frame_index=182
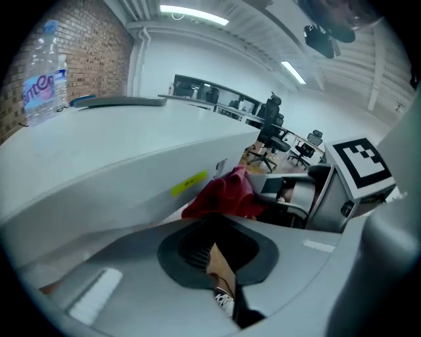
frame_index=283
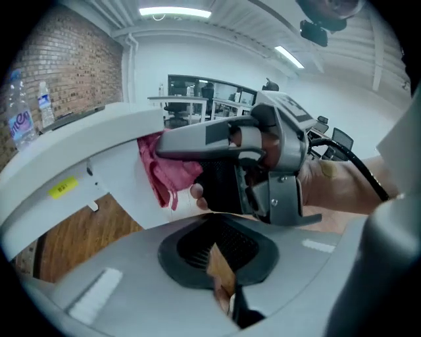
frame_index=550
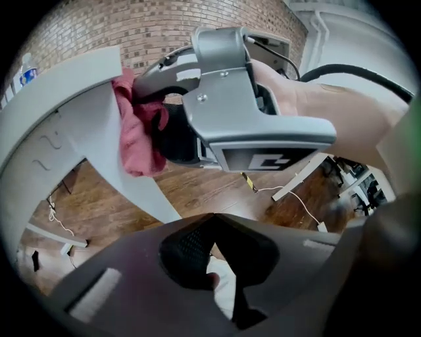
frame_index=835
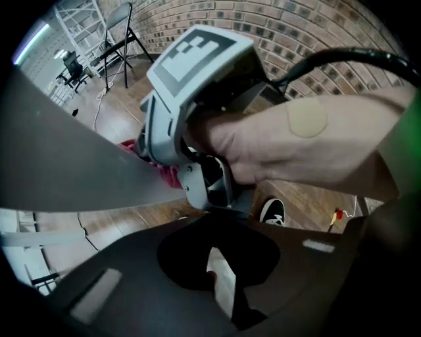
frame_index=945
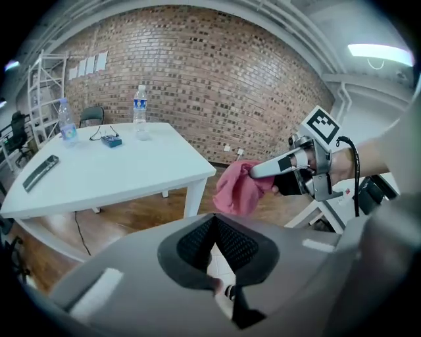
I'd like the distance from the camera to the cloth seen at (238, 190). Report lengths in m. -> approximately 0.20m
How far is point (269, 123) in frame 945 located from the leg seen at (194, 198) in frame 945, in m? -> approximately 1.68m
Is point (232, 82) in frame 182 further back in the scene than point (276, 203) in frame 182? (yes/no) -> yes
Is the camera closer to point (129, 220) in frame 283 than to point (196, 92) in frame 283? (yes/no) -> yes
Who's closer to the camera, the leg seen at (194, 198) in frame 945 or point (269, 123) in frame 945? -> the leg seen at (194, 198) in frame 945
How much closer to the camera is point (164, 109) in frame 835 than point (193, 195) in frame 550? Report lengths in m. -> 0.69m
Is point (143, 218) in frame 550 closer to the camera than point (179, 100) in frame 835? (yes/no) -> no
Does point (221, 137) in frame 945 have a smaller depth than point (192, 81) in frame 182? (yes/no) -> yes
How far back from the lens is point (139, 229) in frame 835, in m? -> approximately 0.37m
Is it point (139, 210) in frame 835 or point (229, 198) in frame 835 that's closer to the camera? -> point (229, 198) in frame 835
